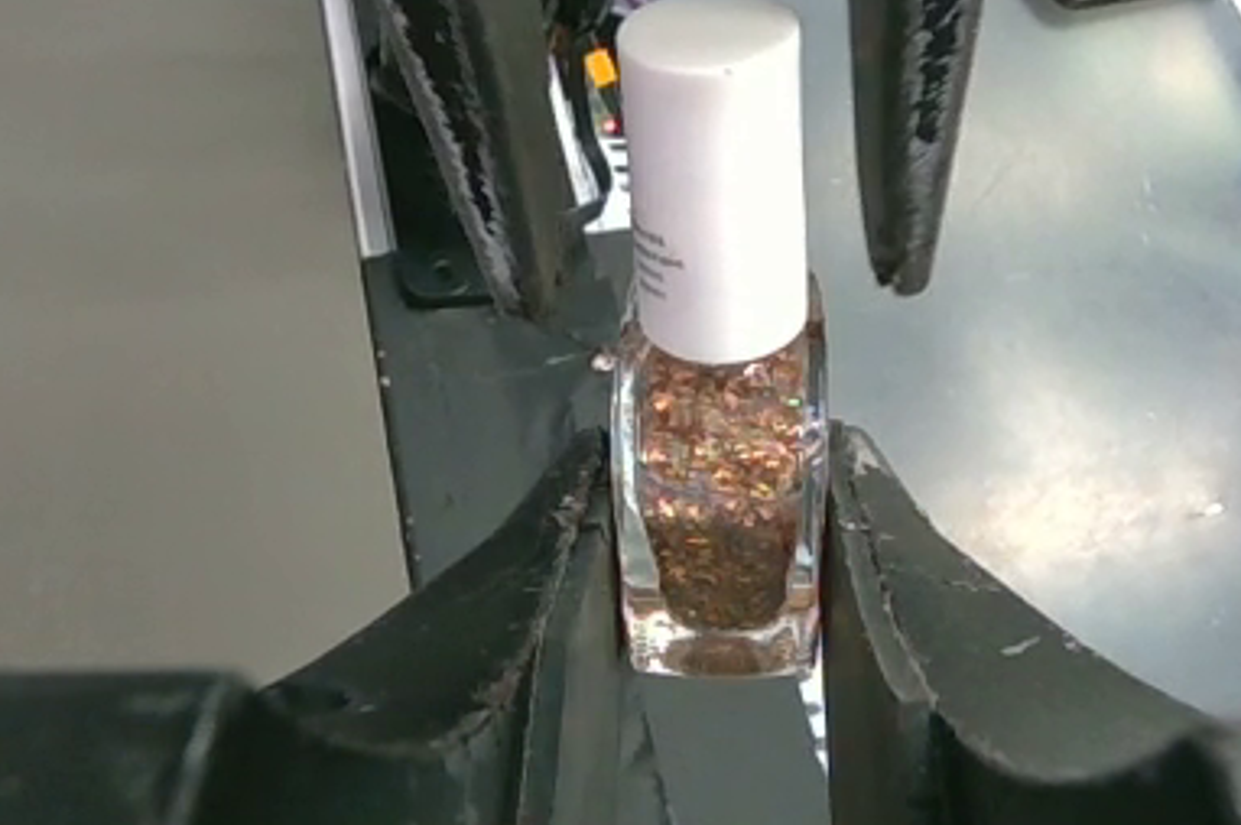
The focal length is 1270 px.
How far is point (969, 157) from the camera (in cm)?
57.5
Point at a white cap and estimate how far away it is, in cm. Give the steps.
Location: (709, 60)
Edges: (633, 180), (801, 174)
Apparent size = sqrt((801 - 633)**2 + (180 - 174)**2) = 168 px
Real size ~ 1.4 cm
Distance = focal length * real size / apparent size = 1270 * 1.4 / 168 = 10.6 cm
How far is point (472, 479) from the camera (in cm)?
41.0
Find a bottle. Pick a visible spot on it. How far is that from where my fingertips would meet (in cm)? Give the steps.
Where the fingertips would meet: at (723, 461), depth ~ 14.9 cm
Bottle: at (722, 368), depth ~ 11.7 cm
Forward = object depth - fingertip depth = 11.7 - 14.9 = -3.2 cm
Right of the fingertips ~ 0.0 cm
Down from the fingertips ~ -1.3 cm
Total distance = sqrt(forward**2 + right**2 + down**2) = sqrt((-3.2)**2 + 0.0**2 + (-1.3)**2) = 3.5 cm
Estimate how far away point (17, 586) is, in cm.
34.9
